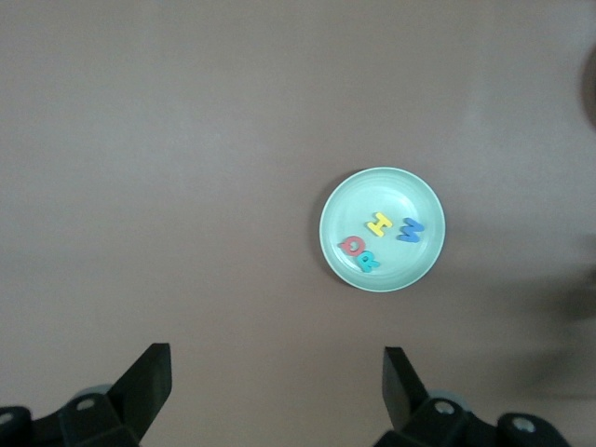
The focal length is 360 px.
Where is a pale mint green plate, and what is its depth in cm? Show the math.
Position in the image: (392, 191)
Opposite edges: (337, 274), (427, 184)
Size in the image = sqrt((427 - 337)^2 + (274 - 184)^2) = 127 px
Actual size: about 20.0 cm
Distance = focal length * actual size / size in the image = 360 * 20.0 / 127 = 56.7 cm
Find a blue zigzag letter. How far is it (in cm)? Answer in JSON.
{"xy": [408, 237], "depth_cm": 58.7}
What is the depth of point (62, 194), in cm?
57.7
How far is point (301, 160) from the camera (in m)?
0.579
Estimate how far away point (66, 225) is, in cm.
58.4
